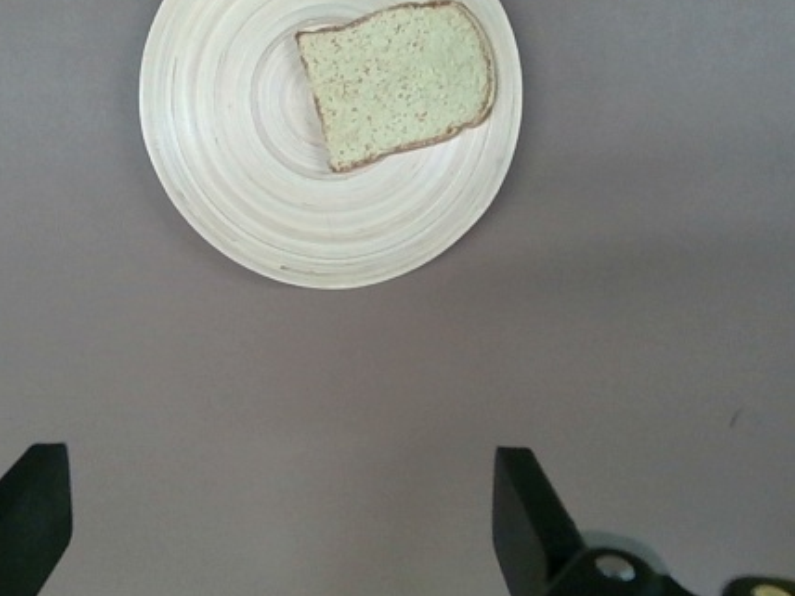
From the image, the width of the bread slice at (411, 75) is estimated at 0.141 metres.
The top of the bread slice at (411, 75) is 0.049 metres above the tabletop.
